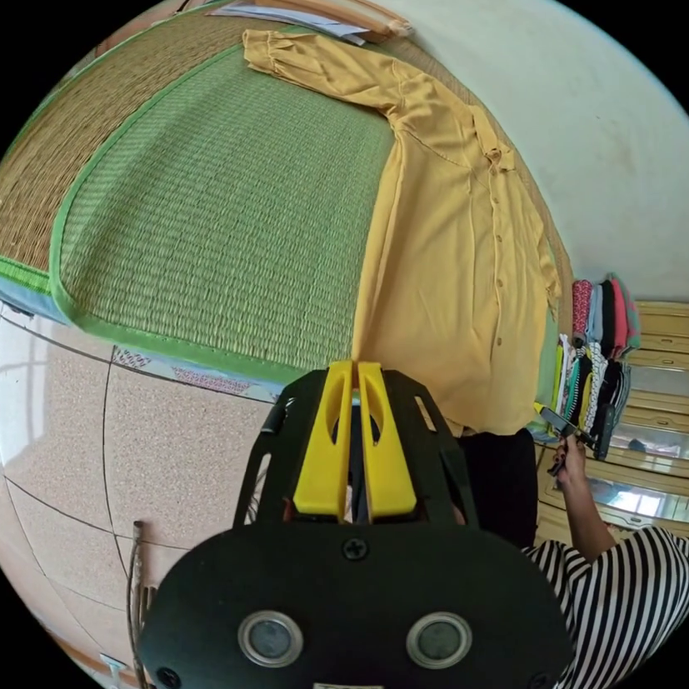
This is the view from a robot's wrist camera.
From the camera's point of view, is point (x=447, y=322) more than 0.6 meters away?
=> no
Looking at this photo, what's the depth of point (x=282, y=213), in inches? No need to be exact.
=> I'd say 6 inches.
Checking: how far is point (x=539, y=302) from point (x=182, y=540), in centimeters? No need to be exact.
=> I'd say 118 centimeters.
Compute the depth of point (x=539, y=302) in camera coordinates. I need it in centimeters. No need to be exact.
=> I'd estimate 43 centimeters.
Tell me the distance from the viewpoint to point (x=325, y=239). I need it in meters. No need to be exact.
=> It's about 0.17 meters away.
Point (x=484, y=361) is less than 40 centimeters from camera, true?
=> yes
